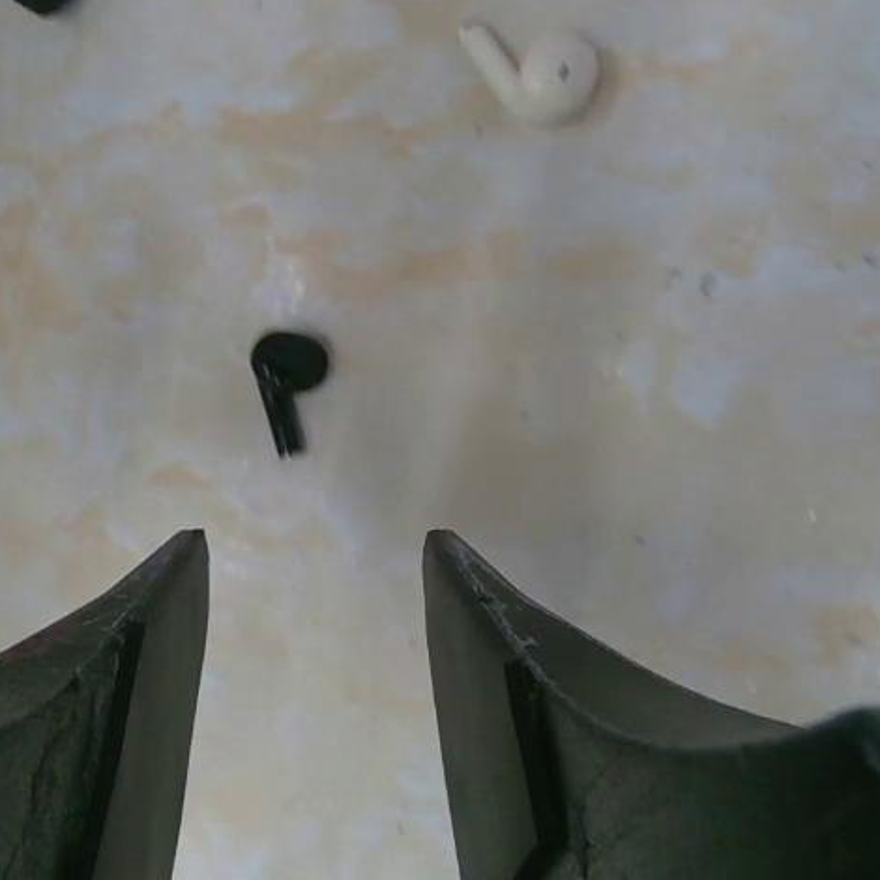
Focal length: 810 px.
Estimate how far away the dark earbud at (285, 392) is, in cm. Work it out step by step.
Actual size: about 1.5 cm
Opposite edges: (263, 399), (321, 382)
Size in the image = sqrt((321 - 263)^2 + (399 - 382)^2) = 60 px
Distance = focal length * actual size / size in the image = 810 * 1.5 / 60 = 20.2 cm
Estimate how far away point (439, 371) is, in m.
0.186
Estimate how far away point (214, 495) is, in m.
0.213
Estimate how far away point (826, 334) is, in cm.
15.5
